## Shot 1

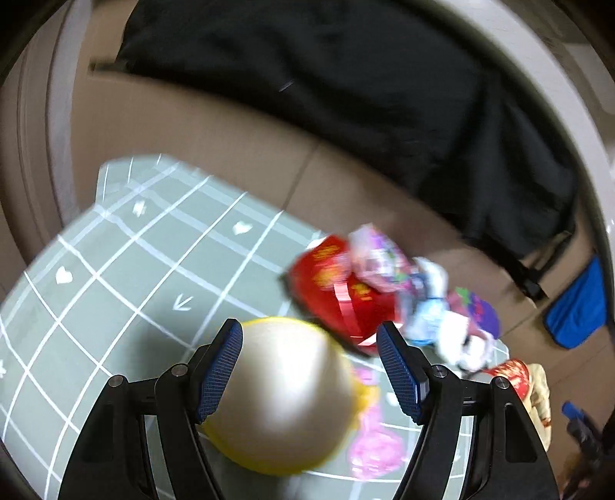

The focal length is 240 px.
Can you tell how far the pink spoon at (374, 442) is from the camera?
Maybe 13.4 cm.
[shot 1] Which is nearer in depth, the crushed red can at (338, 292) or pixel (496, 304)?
The crushed red can at (338, 292) is closer.
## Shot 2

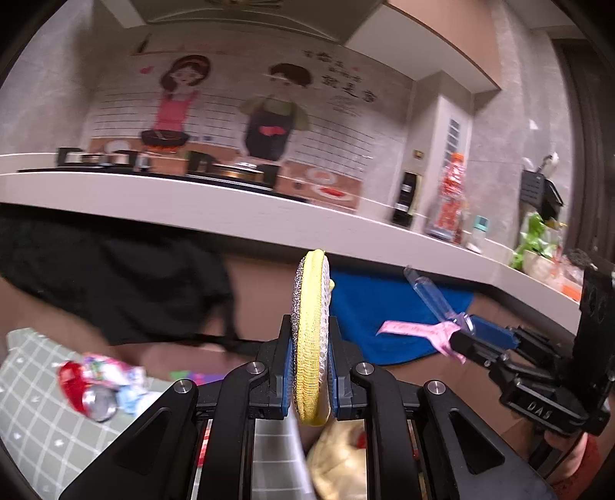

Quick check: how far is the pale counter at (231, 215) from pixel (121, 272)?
roughly 18.3 cm
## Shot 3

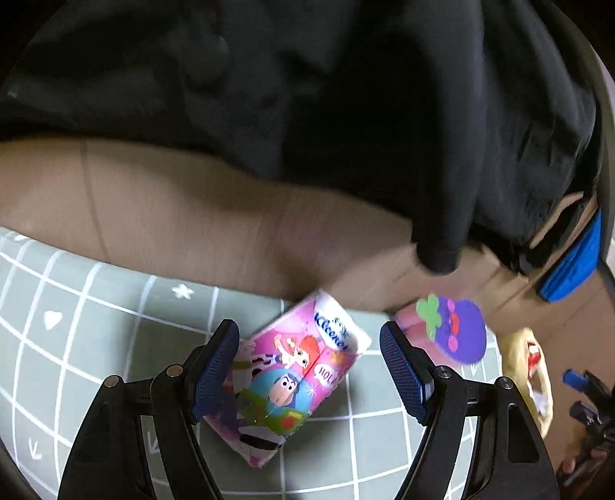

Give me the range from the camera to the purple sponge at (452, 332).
Its depth is about 16.4 cm.
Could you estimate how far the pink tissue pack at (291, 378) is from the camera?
11.2 cm, roughly.
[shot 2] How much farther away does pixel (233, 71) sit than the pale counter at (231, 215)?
38.4 cm.
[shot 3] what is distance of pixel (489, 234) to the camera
Its depth is about 14.0 cm.
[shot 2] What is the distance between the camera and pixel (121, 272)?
Roughly 24.9 cm from the viewpoint.
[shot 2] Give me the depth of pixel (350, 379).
About 7.3 cm.
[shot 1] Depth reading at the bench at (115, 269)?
That's 13.5 cm.
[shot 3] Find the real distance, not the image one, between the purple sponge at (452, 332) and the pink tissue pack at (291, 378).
Best guess: 13.8 cm.
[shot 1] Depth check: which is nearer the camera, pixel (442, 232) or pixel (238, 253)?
Pixel (238, 253) is nearer.
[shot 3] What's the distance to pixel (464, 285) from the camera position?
About 18.2 cm from the camera.
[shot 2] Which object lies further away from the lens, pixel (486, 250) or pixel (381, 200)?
Pixel (381, 200), it's more distant.
